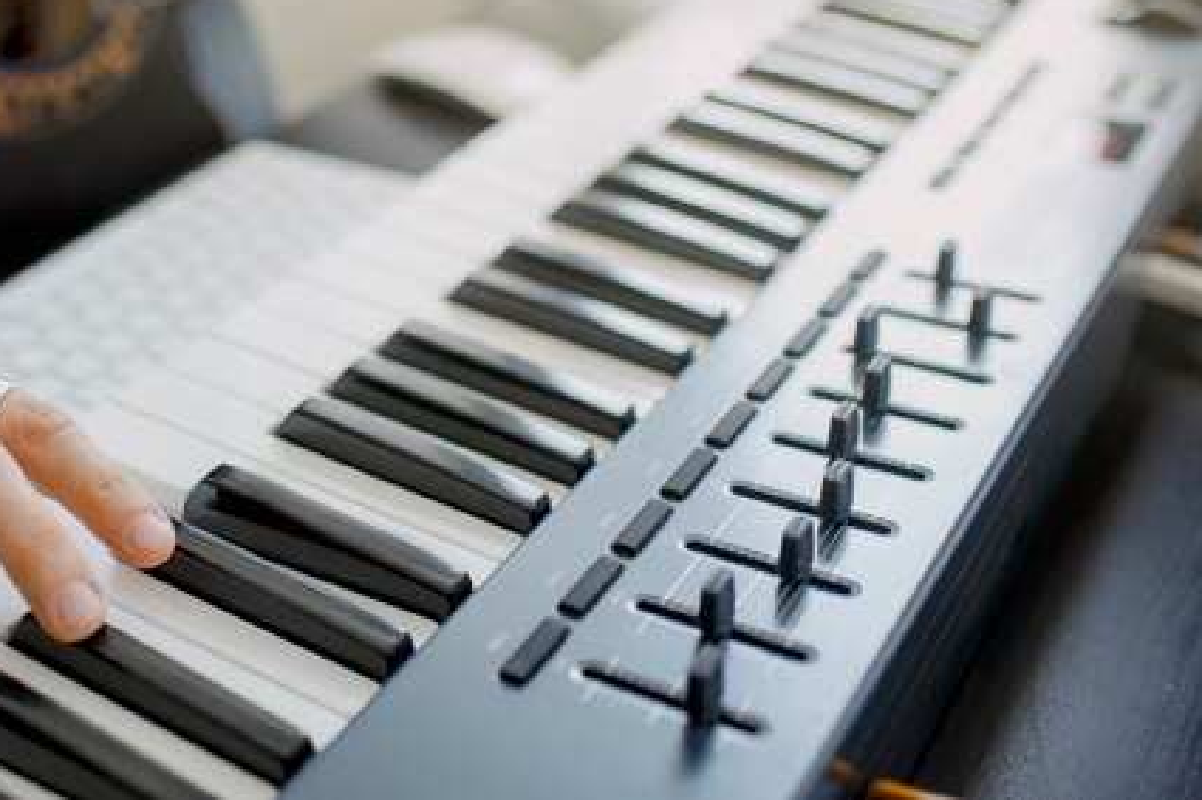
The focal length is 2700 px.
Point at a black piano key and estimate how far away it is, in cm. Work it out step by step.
Pixel: (171, 696)
Edges: (15, 626), (304, 761)
Size in the image = √((304 − 15)² + (761 − 626)²) = 319 px
True size ≈ 9.4 cm
Depth = focal length × true size ÷ size in the image = 2700 × 9.4 ÷ 319 = 79.6 cm
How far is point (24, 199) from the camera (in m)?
1.238
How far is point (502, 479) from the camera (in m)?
0.872
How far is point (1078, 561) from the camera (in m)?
0.932
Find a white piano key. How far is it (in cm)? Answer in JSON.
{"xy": [222, 628], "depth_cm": 82.3}
